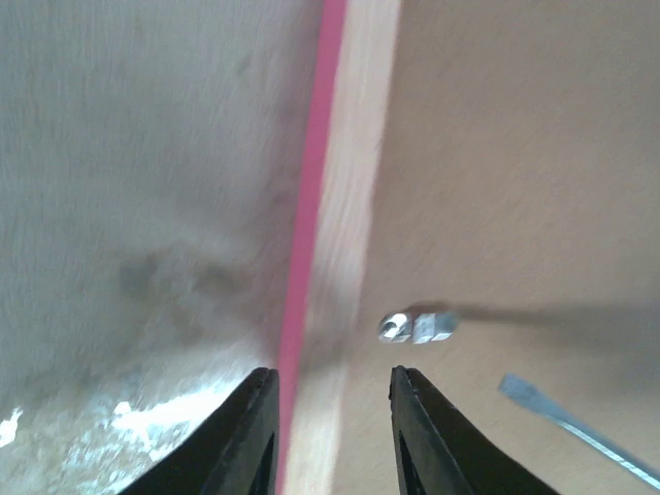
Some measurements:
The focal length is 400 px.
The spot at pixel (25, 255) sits 93 millimetres from the camera.
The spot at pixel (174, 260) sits 105 millimetres from the camera.
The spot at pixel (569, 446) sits 163 millimetres from the camera.
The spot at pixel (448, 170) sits 120 millimetres from the camera.
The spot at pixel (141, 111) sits 97 millimetres from the camera.
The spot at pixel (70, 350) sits 99 millimetres from the camera.
